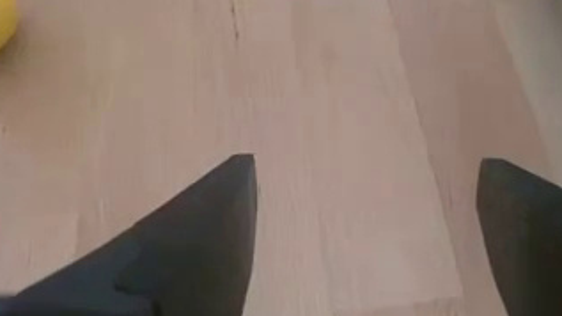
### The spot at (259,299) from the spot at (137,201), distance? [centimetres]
6.4 cm

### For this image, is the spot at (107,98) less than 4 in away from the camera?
no

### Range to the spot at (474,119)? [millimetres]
239 mm

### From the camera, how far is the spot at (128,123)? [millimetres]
254 mm

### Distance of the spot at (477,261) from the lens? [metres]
0.211 m

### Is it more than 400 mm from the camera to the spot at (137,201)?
no

